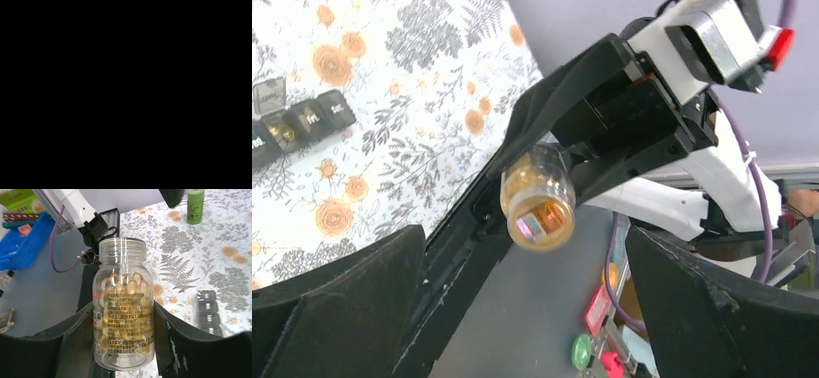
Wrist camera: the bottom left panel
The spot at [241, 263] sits 16 inches from the camera.
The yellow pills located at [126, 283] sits 4 inches from the camera.
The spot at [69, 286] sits 22 inches from the camera.
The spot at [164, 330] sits 4 inches from the camera.
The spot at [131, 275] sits 4 inches from the camera.
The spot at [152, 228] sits 24 inches from the camera.
